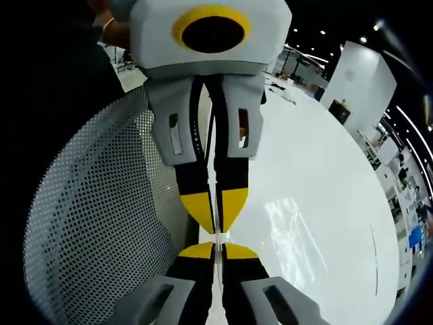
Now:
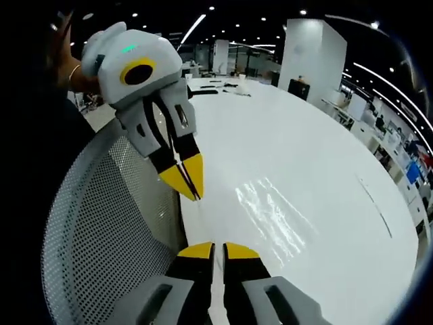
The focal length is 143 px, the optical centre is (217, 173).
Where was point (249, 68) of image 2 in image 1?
[295, 75]
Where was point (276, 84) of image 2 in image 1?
[318, 99]
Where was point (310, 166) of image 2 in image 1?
[337, 199]
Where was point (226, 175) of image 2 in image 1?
[260, 183]
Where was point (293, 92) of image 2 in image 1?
[333, 113]
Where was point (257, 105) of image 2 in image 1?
[300, 117]
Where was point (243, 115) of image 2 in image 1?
[287, 122]
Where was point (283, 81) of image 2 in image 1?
[326, 99]
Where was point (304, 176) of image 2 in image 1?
[329, 208]
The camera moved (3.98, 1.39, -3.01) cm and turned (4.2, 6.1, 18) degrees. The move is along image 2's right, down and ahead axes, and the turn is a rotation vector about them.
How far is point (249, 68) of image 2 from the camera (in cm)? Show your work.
Match in image 1: (295, 75)
Lens distortion: too large to triangulate
Estimated depth ≈ 437.5 cm
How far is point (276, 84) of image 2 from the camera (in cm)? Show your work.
Match in image 1: (318, 99)
Lens distortion: too large to triangulate
Estimated depth ≈ 249.1 cm
